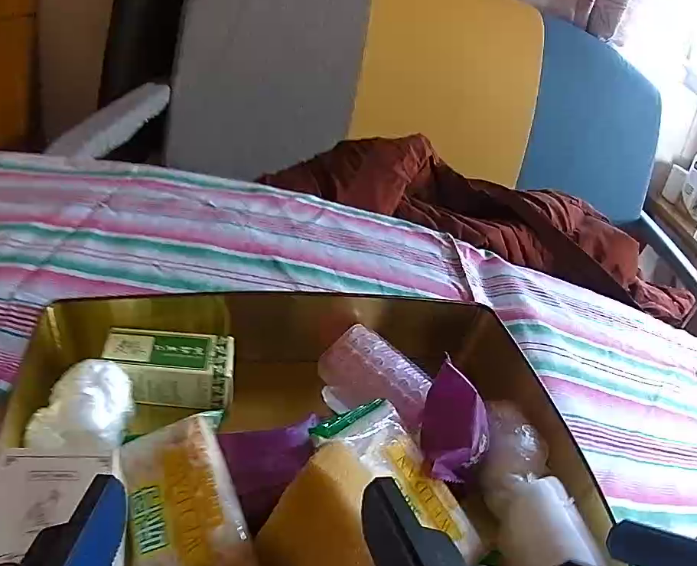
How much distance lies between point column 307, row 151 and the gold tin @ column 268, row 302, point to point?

0.742 m

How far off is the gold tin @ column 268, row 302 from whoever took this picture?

0.263 m

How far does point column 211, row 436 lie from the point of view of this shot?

0.199 m

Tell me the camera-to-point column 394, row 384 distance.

0.250 m

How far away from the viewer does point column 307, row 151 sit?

0.948 m

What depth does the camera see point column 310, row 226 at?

0.441 m

